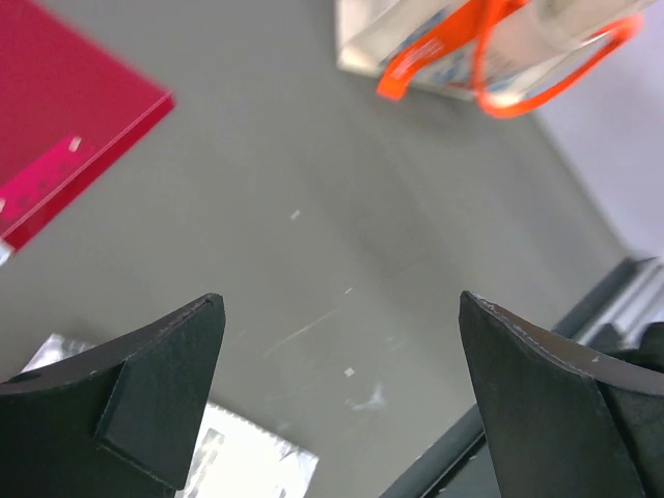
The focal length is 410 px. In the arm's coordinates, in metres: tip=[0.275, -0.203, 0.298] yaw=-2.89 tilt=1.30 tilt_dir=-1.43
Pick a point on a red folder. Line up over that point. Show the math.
Red folder: at (75, 108)
Going straight down, the gripper lands at: (235, 376)
Error right in the image ≈ -0.189 m
Error up in the image ≈ 0.247 m
Image right, in the arm's axes = (cos(yaw), sin(yaw)) = (cos(-2.89), sin(-2.89)) = (-0.969, -0.249)
Image up, in the arm's axes = (-sin(yaw), cos(yaw)) = (0.249, -0.969)
Move = error right · image right + error up · image up = -0.189 · (-0.969, -0.249) + 0.247 · (0.249, -0.969) = (0.245, -0.192) m
Target = tip + move = (0.275, -0.203) + (0.245, -0.192) = (0.520, -0.395) m
Distance to move = √(0.245² + (-0.192)²) = 0.311 m
Lined up already (within 0.02 m)? 0.311 ≥ 0.02, so no
